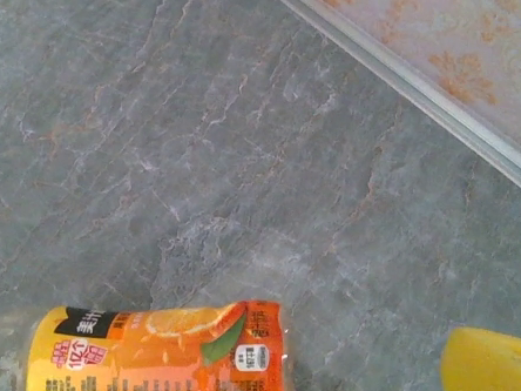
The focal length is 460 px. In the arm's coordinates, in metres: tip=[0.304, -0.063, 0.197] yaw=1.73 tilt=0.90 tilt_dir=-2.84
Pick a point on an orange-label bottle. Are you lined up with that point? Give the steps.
Orange-label bottle: at (200, 369)
Going straight down, the gripper lands at: (262, 368)
Error right in the image ≈ -0.028 m
Error up in the image ≈ 0.000 m
Image right, in the arm's axes = (cos(yaw), sin(yaw)) = (cos(1.73), sin(1.73)) = (-0.159, 0.987)
Image up, in the arm's axes = (-sin(yaw), cos(yaw)) = (-0.987, -0.159)
Move = error right · image right + error up · image up = -0.028 · (-0.159, 0.987) + 0.000 · (-0.987, -0.159) = (0.004, -0.028) m
New position = tip + move = (0.304, -0.063) + (0.004, -0.028) = (0.308, -0.091) m
Distance to move = √(0.004² + (-0.028)²) = 0.028 m
Lined up (within 0.02 m)? 0.028 ≥ 0.02, so no
